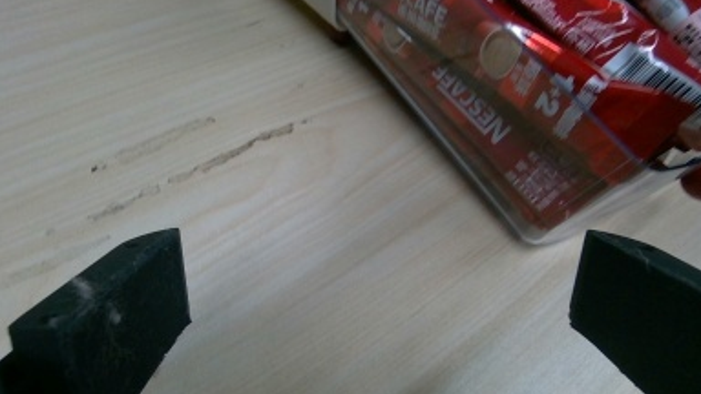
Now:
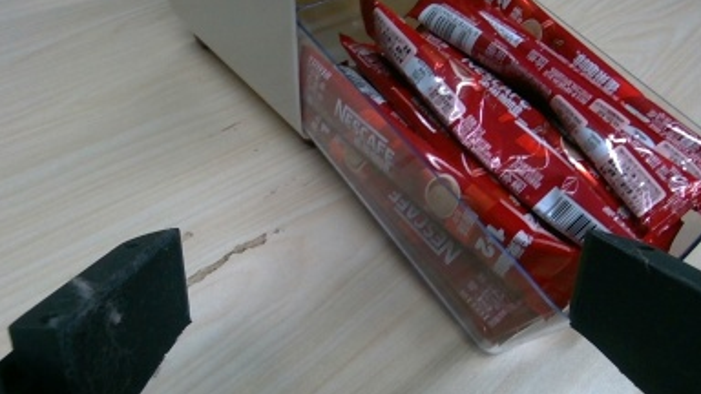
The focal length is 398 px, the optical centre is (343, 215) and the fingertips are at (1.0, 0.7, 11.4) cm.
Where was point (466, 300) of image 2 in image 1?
[513, 182]
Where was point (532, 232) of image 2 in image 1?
[605, 79]
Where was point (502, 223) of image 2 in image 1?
[572, 71]
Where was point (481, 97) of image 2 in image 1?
out of view
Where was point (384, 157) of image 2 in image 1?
[433, 20]
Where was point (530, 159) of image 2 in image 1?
[601, 15]
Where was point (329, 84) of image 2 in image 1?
out of view
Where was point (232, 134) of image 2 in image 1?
[257, 29]
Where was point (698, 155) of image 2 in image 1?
out of view
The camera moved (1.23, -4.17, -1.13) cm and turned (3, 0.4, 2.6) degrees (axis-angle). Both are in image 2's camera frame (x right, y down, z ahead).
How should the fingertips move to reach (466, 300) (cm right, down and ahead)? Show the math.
Match in image 1: (513, 182)
Lens distortion: small
Without the rotation = (513, 182) rotated by (-3, -0.4, -2.6) degrees = (508, 195)
Disparity in y = 195 - 300 = -105 px
Pixels from centre = 195 - 215 = -20 px
Depth = (focal length × move down - pixels from centre × move ahead) / disparity = (398 × (-4.17) - (-20) × (-1.13)) / (-105) = (-1659.66 - 22.6) / (-105) = -1682.26 / (-105) = 16.0 cm
Right of the camera = (x - centre x) × depth / focal length = (466 - 343) × 16.0 / 398 = 4.9 cm
Down from the camera = (y - centre y) × depth / focal length = (300 - 215) × 16.0 / 398 = 3.4 cm
From the fingertips = (right, down, depth) - fingertips = (4.9, 3.4, 16.0) - (1.0, 0.7, 11.4) = (3.9, 2.7, 4.6) cm
Would closing now pinch that exact spot? no
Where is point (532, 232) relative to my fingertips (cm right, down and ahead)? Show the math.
Match in image 1: (605, 79)
Lens distortion: small
Without the rotation = (605, 79) rotated by (-3, -0.4, -2.6) degrees = (591, 91)
Disparity in y = 91 - 232 = -141 px
Pixels from centre = 91 - 215 = -124 px
Depth = (focal length × move down - pixels from centre × move ahead) / disparity = (398 × (-4.17) - (-124) × (-1.13)) / (-141) = (-1659.66 - 140.12) / (-141) = -1799.78 / (-141) = 12.8 cm
Right of the camera = (x - centre x) × depth / focal length = (532 - 343) × 12.8 / 398 = 6.1 cm
Down from the camera = (y - centre y) × depth / focal length = (232 - 215) × 12.8 / 398 = 0.5 cm
From the fingertips = (right, down, depth) - fingertips = (6.1, 0.5, 12.8) - (1.0, 0.7, 11.4) = (5.1, -0.2, 1.4) cm
Would closing now pinch that exact spot? no
